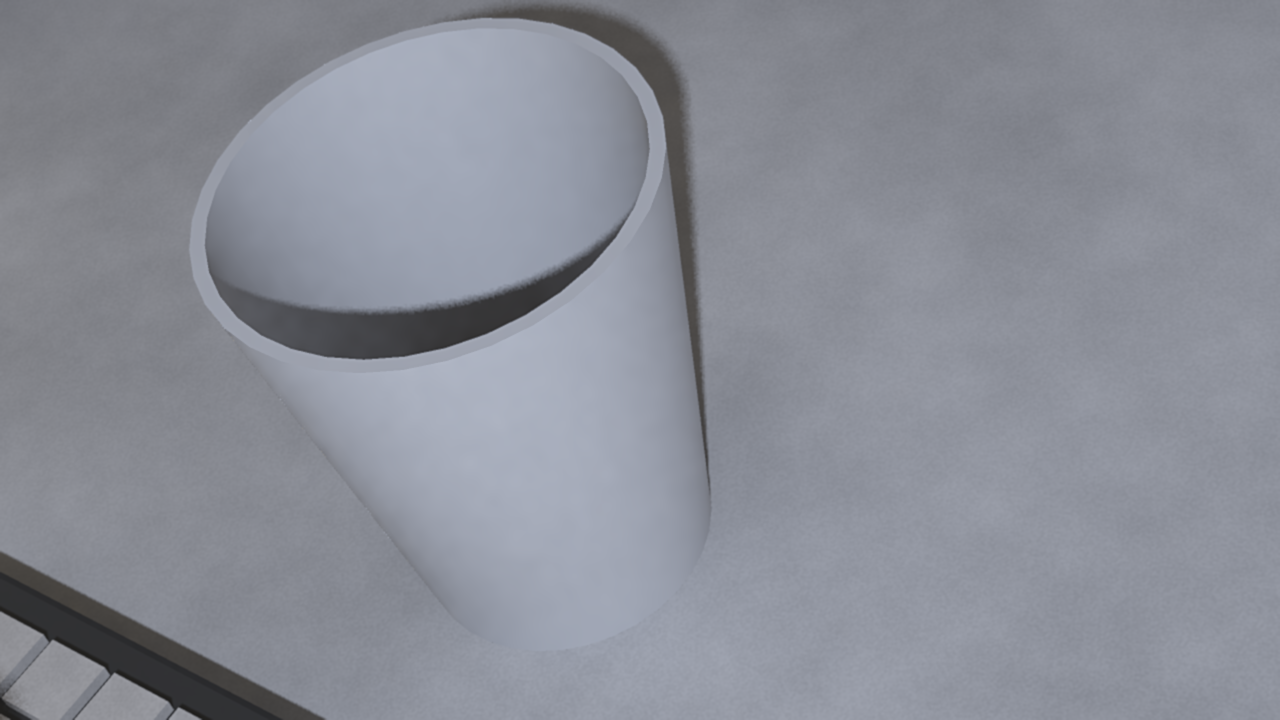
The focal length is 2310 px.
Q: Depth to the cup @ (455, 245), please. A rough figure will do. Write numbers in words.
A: forty-eight centimetres
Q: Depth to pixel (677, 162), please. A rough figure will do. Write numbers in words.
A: fifty-seven centimetres
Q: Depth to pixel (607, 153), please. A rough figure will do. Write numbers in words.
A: forty-five centimetres
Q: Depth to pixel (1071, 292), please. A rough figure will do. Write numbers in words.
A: fifty-one centimetres
